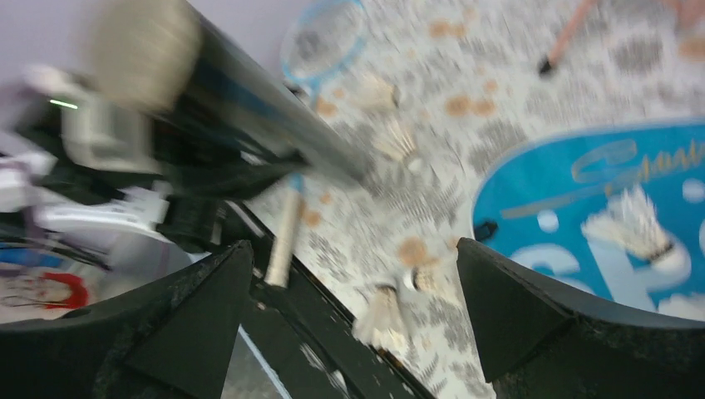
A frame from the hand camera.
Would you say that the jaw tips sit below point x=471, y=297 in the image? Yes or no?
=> No.
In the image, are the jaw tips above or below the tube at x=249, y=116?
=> Below.
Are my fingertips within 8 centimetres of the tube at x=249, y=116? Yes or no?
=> No.
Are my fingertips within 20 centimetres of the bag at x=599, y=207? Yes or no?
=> No.
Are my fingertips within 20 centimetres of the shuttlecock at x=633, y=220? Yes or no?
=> No.
